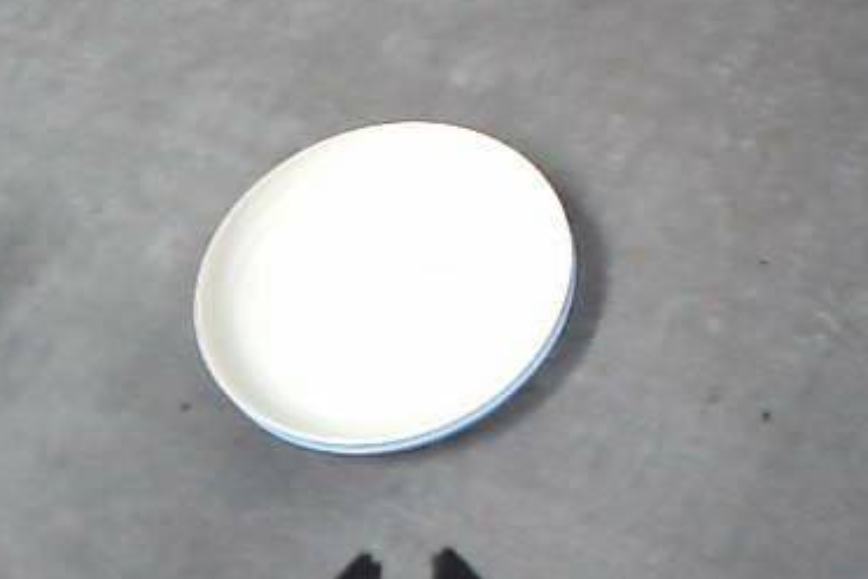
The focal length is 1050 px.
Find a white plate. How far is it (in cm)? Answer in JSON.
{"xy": [386, 285], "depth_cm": 56.7}
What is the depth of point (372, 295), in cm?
56.5
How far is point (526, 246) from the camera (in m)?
0.55
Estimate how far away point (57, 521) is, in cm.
55.6
